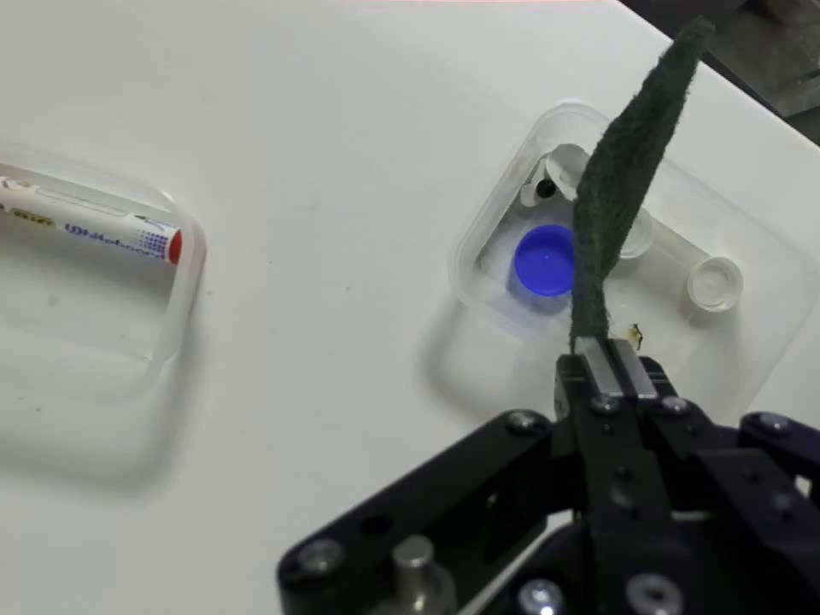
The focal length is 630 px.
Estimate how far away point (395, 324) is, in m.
0.347
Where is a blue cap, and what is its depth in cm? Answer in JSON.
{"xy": [546, 246], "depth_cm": 34.0}
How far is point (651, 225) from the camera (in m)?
0.349
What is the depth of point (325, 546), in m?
0.088
